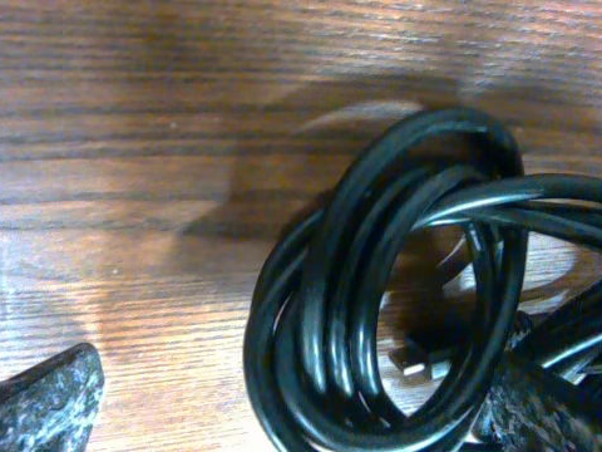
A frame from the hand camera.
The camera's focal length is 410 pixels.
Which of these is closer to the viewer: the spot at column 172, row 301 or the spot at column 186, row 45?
The spot at column 186, row 45.

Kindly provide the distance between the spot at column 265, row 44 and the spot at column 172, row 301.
2.5 in.

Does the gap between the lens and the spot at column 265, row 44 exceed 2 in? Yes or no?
Yes.

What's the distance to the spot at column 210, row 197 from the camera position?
3.7 in.

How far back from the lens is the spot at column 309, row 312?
3.5 in.

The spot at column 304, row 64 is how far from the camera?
3.4 in.

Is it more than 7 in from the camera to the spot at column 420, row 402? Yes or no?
No.

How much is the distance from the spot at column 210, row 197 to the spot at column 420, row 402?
3.8 in.

